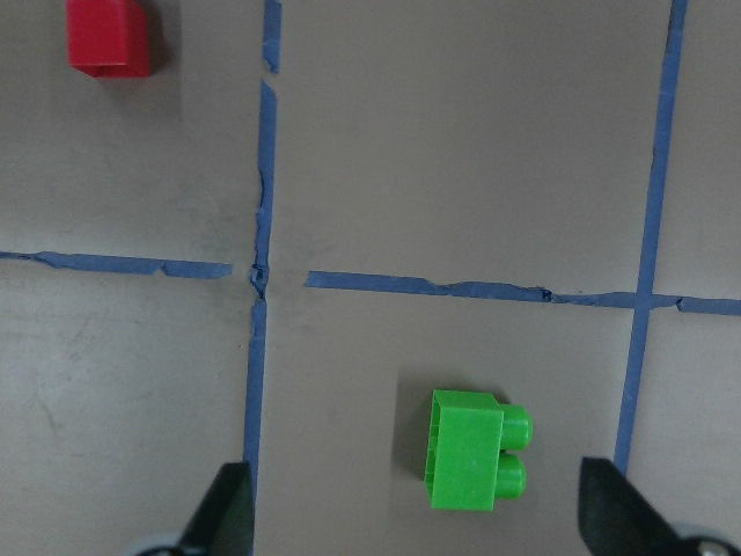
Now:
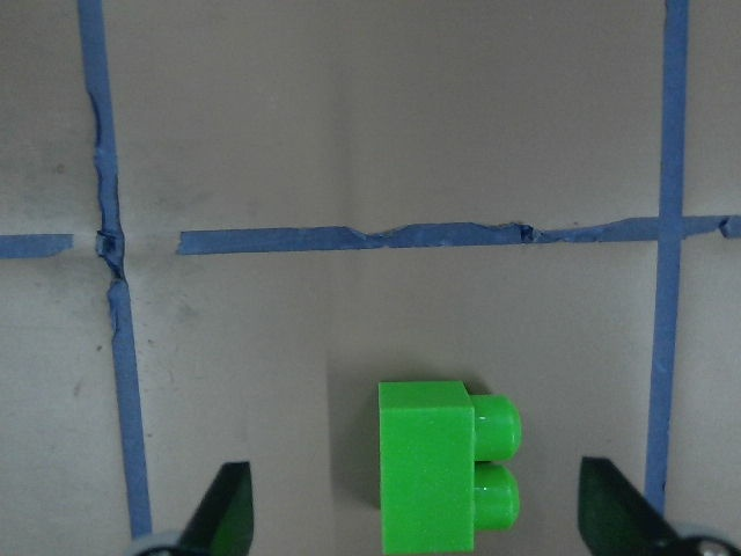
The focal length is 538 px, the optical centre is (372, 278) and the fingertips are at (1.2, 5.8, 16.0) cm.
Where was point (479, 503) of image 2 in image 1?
[499, 478]
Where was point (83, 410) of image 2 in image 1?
[221, 390]
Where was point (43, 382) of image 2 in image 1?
[196, 368]
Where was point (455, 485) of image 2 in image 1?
[485, 464]
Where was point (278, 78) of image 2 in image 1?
[391, 174]
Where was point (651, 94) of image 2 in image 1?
[638, 210]
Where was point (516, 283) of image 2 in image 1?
[536, 328]
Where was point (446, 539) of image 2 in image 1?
[475, 501]
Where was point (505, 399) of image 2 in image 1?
[523, 408]
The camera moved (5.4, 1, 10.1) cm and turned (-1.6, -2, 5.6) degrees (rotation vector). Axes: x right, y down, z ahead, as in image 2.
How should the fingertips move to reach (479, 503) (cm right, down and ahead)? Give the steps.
In image 1: (499, 478)
Lens distortion: small
Without the rotation = (499, 478) rotated by (1.6, 2, -5.6) degrees = (536, 449)
Shift in x = 536 - 479 = 57 px
Pixels from centre = 536 - 372 = 164 px
Depth = (focal length × move right - pixels from centre × move ahead) / shift = (538 × 5.4 - 164 × 10.1) / 57 = (2905.2 - 1656.4) / 57 = 1248.8 / 57 = 21.9 cm
Right of the camera = (x - centre x) × depth / focal length = (479 - 372) × 21.9 / 538 = 4.4 cm
Down from the camera = (y - centre y) × depth / focal length = (503 - 278) × 21.9 / 538 = 9.2 cm
Offset = (right, down, depth) - fingertips = (4.4, 9.2, 21.9) - (1.2, 5.8, 16.0) = (3.2, 3.4, 5.9) cm
If I closed now, would that point be between the fingertips? no
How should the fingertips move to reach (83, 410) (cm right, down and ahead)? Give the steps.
In image 1: (221, 390)
Lens distortion: small
Without the rotation = (221, 390) rotated by (1.6, 2, -5.6) degrees = (253, 387)
Shift in x = 253 - 83 = 170 px
Pixels from centre = 253 - 372 = -119 px
Depth = (focal length × move right - pixels from centre × move ahead) / shift = (538 × 5.4 - (-119) × 10.1) / 170 = (2905.2 - (-1201.9)) / 170 = 4107.1 / 170 = 24.2 cm
Right of the camera = (x - centre x) × depth / focal length = (83 - 372) × 24.2 / 538 = -13.0 cm
Down from the camera = (y - centre y) × depth / focal length = (410 - 278) × 24.2 / 538 = 5.9 cm
Offset = (right, down, depth) - fingertips = (-13.0, 5.9, 24.2) - (1.2, 5.8, 16.0) = (-14.2, 0.1, 8.2) cm
If I closed now, would that point be between the fingertips? no
